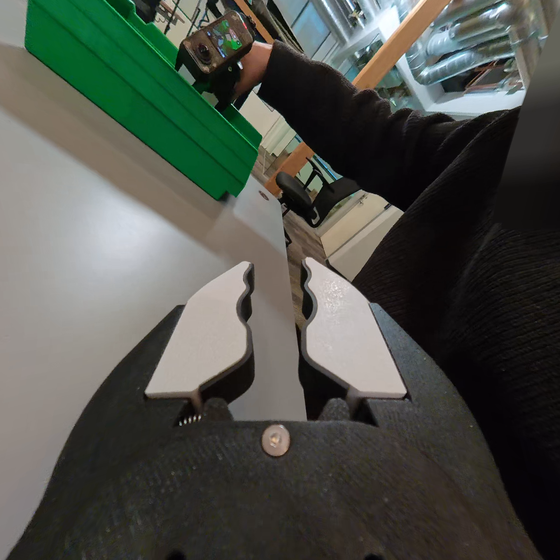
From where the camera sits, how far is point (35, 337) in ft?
0.395

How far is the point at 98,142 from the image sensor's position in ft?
0.853

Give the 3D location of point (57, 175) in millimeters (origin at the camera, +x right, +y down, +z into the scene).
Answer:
(-183, -86, 193)

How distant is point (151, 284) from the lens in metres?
0.191

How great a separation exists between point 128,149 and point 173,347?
32.6cm

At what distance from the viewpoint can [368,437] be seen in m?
0.050

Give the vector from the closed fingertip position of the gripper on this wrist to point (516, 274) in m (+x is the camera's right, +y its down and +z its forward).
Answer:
(0.215, 0.005, 0.069)

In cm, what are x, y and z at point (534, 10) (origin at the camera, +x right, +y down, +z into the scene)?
(179.3, -190.0, 165.6)

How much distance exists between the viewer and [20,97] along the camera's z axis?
0.220 metres

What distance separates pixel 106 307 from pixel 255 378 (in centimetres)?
12.6

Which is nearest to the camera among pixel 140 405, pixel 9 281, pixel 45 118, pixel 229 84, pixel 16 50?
pixel 140 405

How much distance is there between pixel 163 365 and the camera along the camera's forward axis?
0.070m

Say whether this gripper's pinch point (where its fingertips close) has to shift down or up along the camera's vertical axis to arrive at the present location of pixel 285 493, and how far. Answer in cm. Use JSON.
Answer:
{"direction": "down", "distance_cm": 4.9}

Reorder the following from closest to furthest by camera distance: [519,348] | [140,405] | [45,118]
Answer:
[140,405] → [519,348] → [45,118]

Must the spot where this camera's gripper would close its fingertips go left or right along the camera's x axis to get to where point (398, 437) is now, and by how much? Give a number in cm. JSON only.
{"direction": "right", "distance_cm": 2.8}

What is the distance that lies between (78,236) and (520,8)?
3.094m

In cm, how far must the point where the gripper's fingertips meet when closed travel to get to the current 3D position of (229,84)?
38.5

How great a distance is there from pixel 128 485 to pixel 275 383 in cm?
18.6

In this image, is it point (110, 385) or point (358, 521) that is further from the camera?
point (110, 385)

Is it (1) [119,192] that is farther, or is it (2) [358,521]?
(1) [119,192]

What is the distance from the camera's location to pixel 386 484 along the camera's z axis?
4.3 centimetres

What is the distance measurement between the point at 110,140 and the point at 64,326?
0.255 m

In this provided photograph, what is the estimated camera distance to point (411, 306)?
0.960ft

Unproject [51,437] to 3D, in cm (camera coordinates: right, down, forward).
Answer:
(-10.0, 6.9, 10.3)

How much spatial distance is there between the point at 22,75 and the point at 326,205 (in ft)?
6.564

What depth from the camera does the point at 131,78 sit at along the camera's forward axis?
11.19 inches

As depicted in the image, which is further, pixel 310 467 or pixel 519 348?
pixel 519 348
